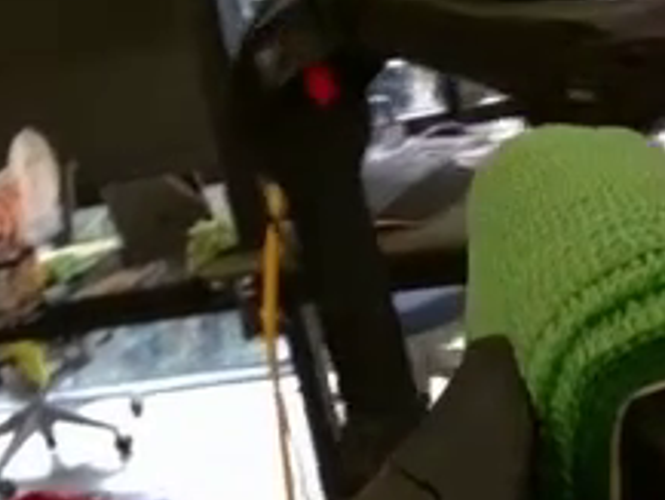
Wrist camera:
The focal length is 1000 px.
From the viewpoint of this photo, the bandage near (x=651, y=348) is 9 centimetres away.
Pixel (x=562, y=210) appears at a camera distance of 11 centimetres.
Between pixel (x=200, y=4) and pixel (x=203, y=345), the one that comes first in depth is pixel (x=200, y=4).
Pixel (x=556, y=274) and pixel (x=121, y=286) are 208 centimetres apart.
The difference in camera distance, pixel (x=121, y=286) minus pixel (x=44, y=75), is -139 centimetres.
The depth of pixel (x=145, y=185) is 244 centimetres.
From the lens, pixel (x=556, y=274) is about 10 centimetres away.
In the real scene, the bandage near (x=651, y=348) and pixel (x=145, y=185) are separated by 240 centimetres, point to point.
